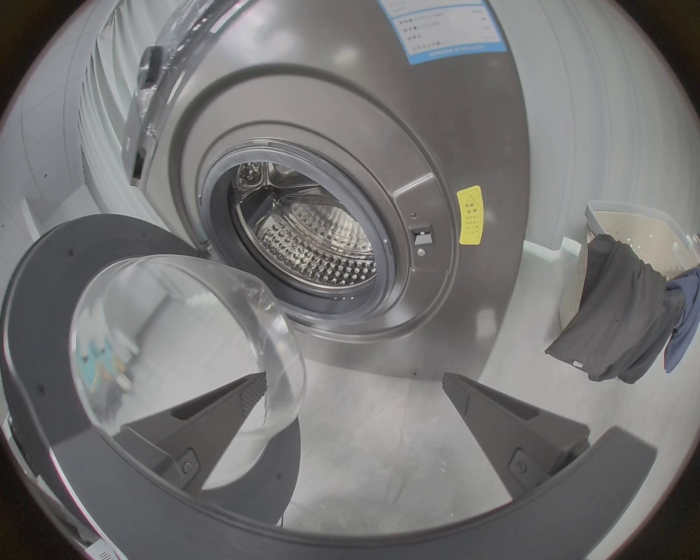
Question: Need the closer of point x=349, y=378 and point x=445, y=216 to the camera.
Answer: point x=445, y=216

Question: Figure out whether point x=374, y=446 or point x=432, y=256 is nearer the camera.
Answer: point x=432, y=256

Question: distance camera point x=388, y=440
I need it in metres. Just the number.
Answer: 0.397

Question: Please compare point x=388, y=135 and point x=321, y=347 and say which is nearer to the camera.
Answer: point x=388, y=135

